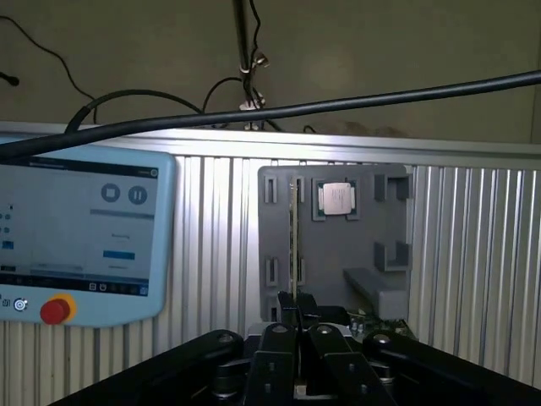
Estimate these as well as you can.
Query: the depth at point <16, 309> in inches?
Result: 16 inches
Query: depth check: the silver processor chip at pixel <336, 199> vs point <27, 115>, which is farther
Result: point <27, 115>
Query: Would you say the teach pendant at pixel <79, 237> sits under 8 inches away from the camera? Reply YES or NO.
Result: NO
Query: When you look at this picture and think about how far things are from the camera, which would you say is nearer, point <132, 118> or the grey holder tray at pixel <338, 246>?
Result: the grey holder tray at pixel <338, 246>
